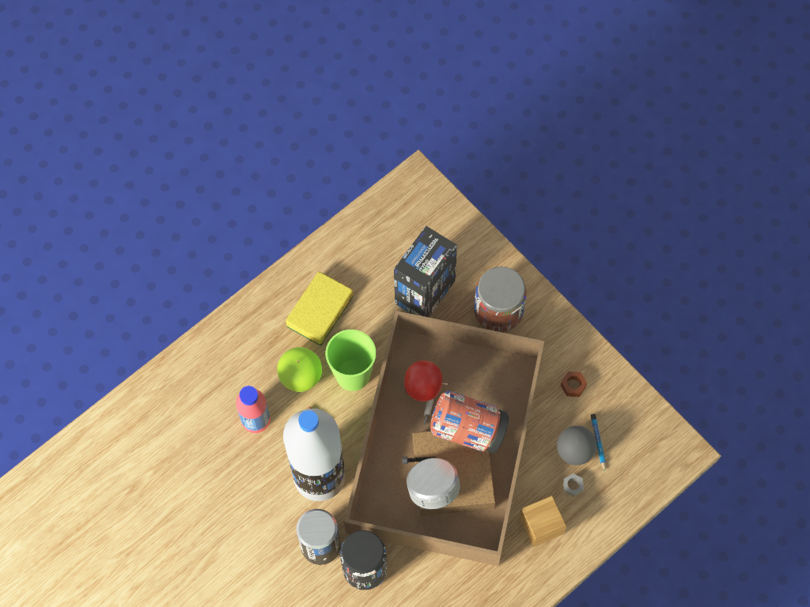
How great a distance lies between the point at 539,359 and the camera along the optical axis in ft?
9.110

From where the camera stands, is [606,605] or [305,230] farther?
[305,230]

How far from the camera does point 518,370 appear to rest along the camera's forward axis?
9.337ft

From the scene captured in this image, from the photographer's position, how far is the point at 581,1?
3.999 m

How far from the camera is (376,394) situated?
2755 millimetres

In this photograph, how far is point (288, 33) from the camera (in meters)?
3.971

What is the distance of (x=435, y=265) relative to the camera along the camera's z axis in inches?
108.26

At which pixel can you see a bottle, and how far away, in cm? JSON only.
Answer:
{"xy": [252, 409], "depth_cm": 271.3}

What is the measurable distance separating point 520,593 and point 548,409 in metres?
0.324

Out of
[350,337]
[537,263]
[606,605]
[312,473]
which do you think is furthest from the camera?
[537,263]

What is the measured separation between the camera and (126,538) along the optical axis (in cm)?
274.3

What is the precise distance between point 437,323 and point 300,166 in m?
1.129

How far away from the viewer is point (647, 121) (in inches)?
152.53

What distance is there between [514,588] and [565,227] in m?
1.261

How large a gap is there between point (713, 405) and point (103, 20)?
1724mm

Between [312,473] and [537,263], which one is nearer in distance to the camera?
[312,473]

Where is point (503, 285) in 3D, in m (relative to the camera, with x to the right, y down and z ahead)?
(0.168, -0.030, 2.794)

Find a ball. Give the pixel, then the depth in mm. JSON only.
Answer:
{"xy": [577, 445], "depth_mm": 2730}

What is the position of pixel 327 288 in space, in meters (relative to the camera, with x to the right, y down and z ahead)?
(-0.135, -0.027, 2.878)
